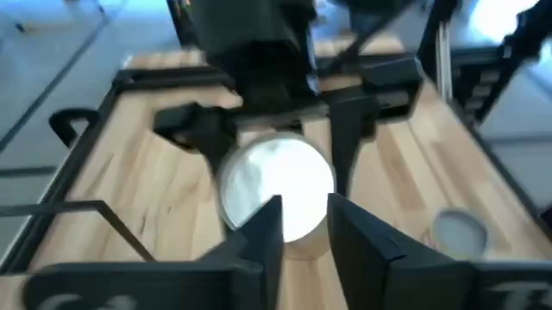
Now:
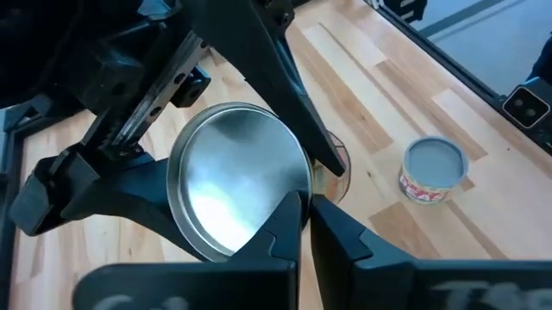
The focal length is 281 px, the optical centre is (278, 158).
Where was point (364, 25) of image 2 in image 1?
[429, 109]
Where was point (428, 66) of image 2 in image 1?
[476, 160]
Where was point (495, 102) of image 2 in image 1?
[531, 210]
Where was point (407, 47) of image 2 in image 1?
[462, 138]
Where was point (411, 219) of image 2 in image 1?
hidden
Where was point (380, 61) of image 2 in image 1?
[436, 142]
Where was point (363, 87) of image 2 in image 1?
[413, 155]
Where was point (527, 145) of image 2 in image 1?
out of view
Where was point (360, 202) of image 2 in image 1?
hidden
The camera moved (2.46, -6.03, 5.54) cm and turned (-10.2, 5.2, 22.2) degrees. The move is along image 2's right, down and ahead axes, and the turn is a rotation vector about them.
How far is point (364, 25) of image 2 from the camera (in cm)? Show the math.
Same point in image 1: (429, 109)
Lens distortion: small
Without the rotation = (429, 109) rotated by (10.2, -5.2, -22.2) degrees = (367, 8)
Parallax in y = 8 − 25 = -17 px
Pixels from centre = 8 − 158 = -150 px
Depth = (focal length × move down − pixels from centre × move ahead) / parallax = (281 × (-6.03) − (-150) × 5.54) / (-17) = (-1694.43 − (-831)) / (-17) = -863.43 / (-17) = 50.8 cm
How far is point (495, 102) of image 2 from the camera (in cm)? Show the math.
Same point in image 1: (531, 210)
Lens distortion: small
Without the rotation = (531, 210) rotated by (10.2, -5.2, -22.2) degrees = (483, 70)
Parallax in y = 70 − 102 = -32 px
Pixels from centre = 70 − 158 = -88 px
Depth = (focal length × move down − pixels from centre × move ahead) / parallax = (281 × (-6.03) − (-88) × 5.54) / (-32) = (-1694.43 − (-487.52)) / (-32) = -1206.91 / (-32) = 37.7 cm
